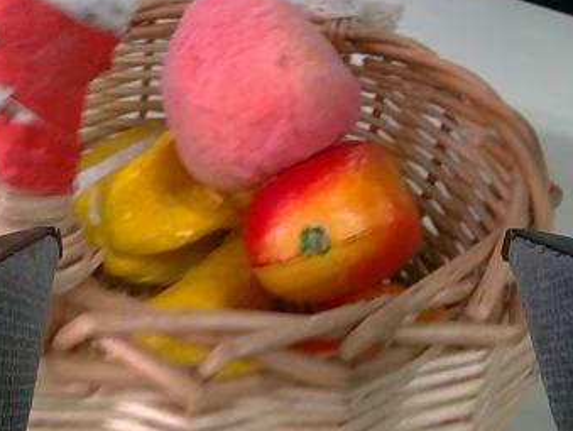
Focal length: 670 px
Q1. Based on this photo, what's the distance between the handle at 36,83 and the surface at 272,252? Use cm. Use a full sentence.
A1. The 3D distance between the handle at 36,83 and the surface at 272,252 comes to 10.4cm.

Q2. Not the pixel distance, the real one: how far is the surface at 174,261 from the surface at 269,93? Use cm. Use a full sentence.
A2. The distance of the surface at 174,261 from the surface at 269,93 is about 7.2cm.

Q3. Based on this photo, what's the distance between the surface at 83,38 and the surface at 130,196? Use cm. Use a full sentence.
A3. The real-world distance between the surface at 83,38 and the surface at 130,196 is approximately 13.2cm.

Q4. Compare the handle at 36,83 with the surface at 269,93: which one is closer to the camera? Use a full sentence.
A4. Between the handle at 36,83 and the surface at 269,93, the one that comes first in depth is the handle at 36,83.

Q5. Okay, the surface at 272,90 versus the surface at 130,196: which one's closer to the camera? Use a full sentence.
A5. Of the two, the surface at 272,90 and the surface at 130,196, the one nearest the camera is the surface at 272,90.

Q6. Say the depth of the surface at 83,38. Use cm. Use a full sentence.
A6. In camera coordinates, the surface at 83,38 has a depth of 10.2cm.

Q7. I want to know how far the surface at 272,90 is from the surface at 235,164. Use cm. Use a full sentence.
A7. The distance separating the surface at 272,90 and the surface at 235,164 is roughly 2.6cm.

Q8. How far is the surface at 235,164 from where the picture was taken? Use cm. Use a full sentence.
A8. The surface at 235,164 has a depth from the camera of 20.4cm.

